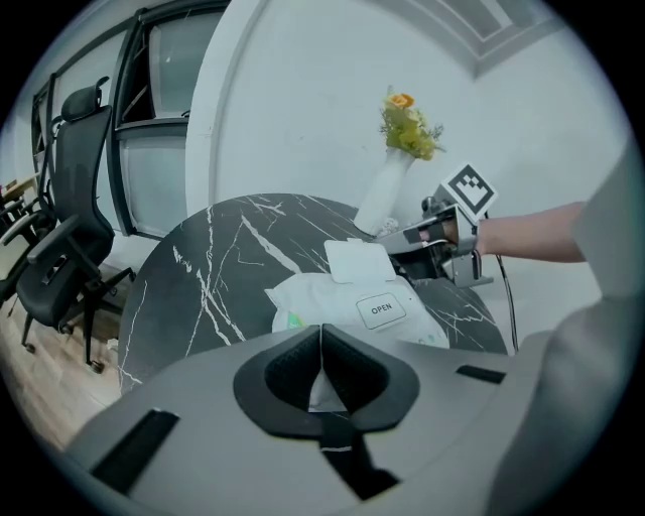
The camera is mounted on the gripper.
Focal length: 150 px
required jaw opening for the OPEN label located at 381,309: 3 centimeters
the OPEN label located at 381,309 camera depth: 13 centimeters
